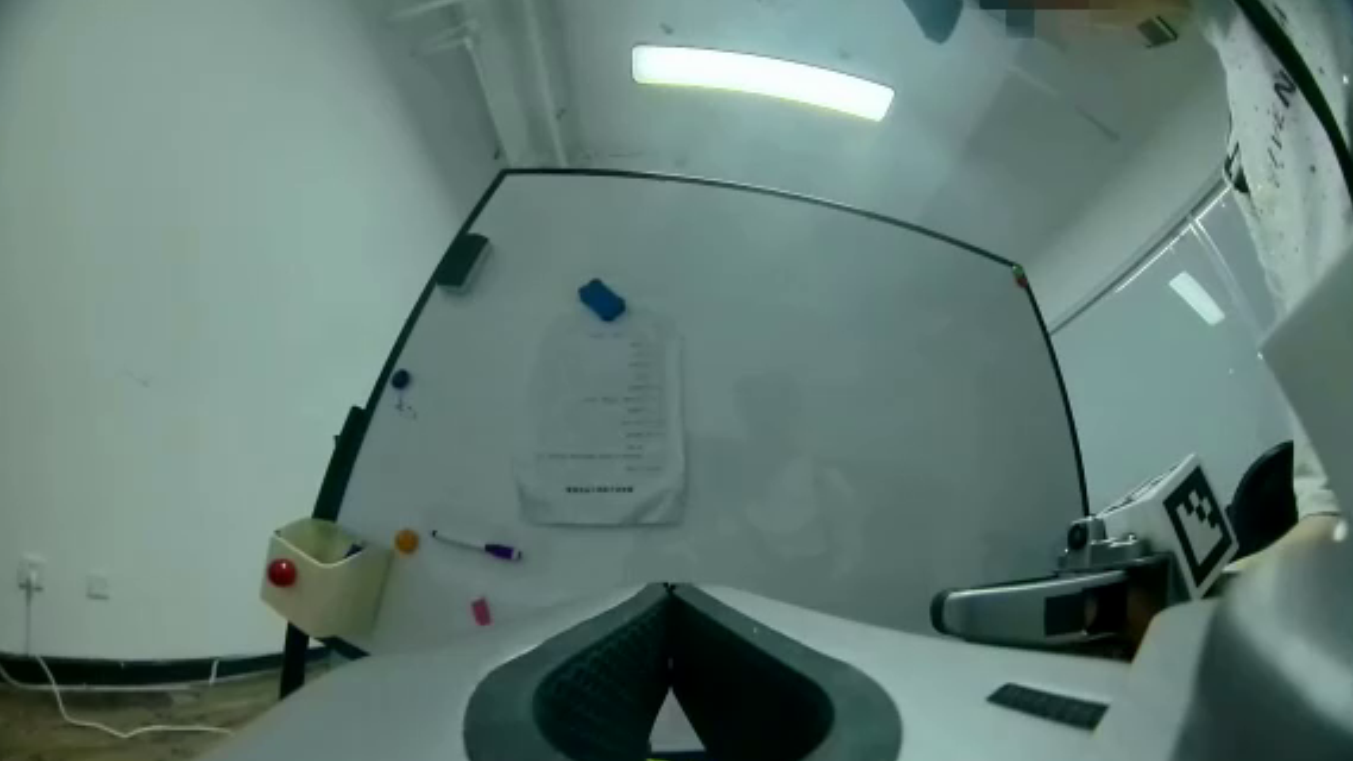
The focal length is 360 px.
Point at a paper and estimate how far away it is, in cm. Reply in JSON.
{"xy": [605, 455], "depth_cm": 43.4}
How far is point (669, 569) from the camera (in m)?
0.386
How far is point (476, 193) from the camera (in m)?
2.163
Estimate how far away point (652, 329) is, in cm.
50.7
